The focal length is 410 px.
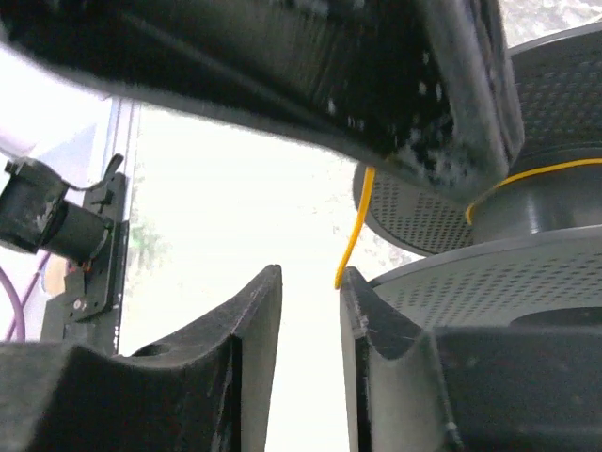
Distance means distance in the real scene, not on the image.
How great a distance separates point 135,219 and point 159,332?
166 mm

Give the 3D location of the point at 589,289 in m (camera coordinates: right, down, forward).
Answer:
(0.092, 0.020, 0.124)

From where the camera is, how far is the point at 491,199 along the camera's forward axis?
0.571 ft

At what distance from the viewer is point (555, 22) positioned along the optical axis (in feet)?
1.135

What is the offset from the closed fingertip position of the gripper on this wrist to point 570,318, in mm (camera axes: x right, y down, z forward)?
(101, 18, 2)

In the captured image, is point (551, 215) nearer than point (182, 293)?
Yes

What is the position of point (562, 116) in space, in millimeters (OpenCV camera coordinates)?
(94, -40, 141)

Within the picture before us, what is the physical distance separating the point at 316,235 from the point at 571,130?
0.251 metres

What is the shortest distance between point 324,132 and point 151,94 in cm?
2.8

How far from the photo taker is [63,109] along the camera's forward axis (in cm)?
71.4

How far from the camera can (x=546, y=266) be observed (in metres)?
0.112

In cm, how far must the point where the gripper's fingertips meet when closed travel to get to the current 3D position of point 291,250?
23.4

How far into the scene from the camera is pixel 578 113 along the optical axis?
138 millimetres

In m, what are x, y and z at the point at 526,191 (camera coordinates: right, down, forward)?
(0.093, -0.014, 0.161)

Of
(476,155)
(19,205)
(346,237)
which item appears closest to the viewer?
(476,155)

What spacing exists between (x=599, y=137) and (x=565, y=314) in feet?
0.223

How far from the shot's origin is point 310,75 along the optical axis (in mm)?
63

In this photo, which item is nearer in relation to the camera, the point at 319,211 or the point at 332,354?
the point at 332,354

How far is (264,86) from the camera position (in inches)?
2.64

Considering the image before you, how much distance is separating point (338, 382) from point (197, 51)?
11.30 inches

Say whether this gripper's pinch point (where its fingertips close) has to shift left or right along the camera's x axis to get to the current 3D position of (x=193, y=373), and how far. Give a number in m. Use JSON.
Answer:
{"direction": "left", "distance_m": 0.019}

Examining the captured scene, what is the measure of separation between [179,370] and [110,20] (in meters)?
0.054

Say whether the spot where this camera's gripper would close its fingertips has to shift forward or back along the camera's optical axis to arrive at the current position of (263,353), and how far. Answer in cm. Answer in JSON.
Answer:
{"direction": "back", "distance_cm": 3.6}

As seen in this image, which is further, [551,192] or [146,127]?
[146,127]

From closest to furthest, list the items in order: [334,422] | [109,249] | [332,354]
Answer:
[334,422] → [332,354] → [109,249]

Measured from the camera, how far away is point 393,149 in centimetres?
6.7

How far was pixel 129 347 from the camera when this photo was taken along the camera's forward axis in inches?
17.07
